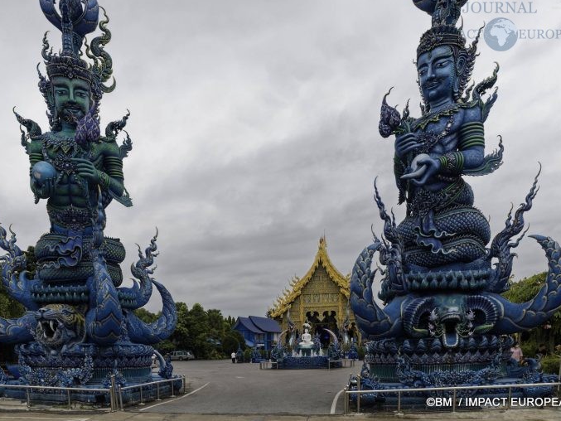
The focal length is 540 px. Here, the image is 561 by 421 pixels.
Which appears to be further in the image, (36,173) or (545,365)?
(545,365)

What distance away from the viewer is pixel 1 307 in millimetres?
25585

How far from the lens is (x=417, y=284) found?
37.9 ft

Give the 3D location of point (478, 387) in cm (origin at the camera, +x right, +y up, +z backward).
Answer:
(378, -338, -1033)

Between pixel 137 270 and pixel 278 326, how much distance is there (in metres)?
35.2

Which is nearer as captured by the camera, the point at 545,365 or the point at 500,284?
the point at 500,284

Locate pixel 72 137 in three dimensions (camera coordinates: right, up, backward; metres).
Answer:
(-5.34, 1.88, -13.72)

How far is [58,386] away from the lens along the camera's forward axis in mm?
11997

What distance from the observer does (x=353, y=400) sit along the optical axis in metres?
11.2

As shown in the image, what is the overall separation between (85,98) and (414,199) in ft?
29.2

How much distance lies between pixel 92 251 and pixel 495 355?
30.5 feet

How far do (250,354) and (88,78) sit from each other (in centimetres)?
2509

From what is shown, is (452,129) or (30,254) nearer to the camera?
(452,129)

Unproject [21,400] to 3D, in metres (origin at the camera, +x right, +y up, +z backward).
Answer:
(-6.06, -4.46, -12.50)

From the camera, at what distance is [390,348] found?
38.5 feet

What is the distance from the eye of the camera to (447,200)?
1210 centimetres

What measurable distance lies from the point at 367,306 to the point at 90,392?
6397 millimetres

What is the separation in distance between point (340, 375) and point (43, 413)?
1294 cm

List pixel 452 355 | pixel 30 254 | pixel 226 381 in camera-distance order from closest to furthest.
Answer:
pixel 452 355, pixel 226 381, pixel 30 254

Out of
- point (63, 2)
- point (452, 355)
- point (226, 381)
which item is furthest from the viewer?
point (226, 381)

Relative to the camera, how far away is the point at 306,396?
45.1 ft

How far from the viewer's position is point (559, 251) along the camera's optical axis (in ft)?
38.0

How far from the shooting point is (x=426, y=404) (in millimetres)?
10621
